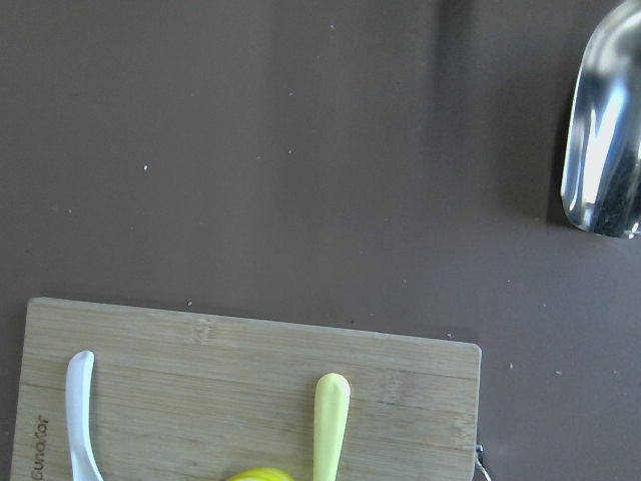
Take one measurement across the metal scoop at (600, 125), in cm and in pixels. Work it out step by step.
Physical size ≈ 12.7 cm
Edges: (600, 21), (600, 233)
Size in the image = 233 - 21 = 212 px
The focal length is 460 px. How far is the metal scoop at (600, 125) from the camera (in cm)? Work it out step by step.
Depth = focal length × physical size / size in the image = 460 × 12.7 / 212 = 27.6 cm
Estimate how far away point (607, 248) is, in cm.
29.9
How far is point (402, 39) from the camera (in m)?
0.33
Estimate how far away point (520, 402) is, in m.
0.30
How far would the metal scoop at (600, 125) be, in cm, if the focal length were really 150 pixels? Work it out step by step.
Depth = focal length × physical size / size in the image = 150 × 12.7 / 212 = 9.0 cm
